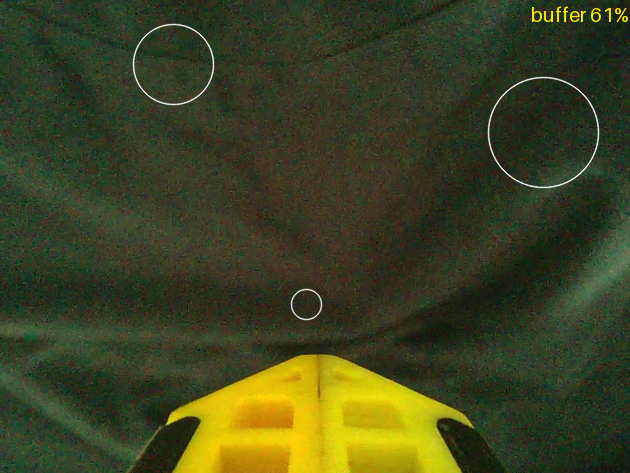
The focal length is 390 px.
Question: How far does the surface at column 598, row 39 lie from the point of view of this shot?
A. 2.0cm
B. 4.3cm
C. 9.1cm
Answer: C. 9.1cm

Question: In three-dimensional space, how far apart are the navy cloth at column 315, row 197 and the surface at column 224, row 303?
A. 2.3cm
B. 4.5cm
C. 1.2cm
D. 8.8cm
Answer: B. 4.5cm

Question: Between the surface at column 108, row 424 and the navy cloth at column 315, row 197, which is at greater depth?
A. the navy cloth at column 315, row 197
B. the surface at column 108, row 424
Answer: B. the surface at column 108, row 424

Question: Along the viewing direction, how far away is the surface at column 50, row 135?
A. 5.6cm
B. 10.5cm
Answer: B. 10.5cm

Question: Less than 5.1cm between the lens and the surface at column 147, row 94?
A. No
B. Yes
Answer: A. No

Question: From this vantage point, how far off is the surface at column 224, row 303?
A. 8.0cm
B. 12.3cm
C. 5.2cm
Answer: B. 12.3cm

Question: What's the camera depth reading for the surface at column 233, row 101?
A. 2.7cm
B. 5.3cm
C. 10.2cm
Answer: C. 10.2cm

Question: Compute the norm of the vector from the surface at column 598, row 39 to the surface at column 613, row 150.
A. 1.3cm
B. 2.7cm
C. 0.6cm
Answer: B. 2.7cm

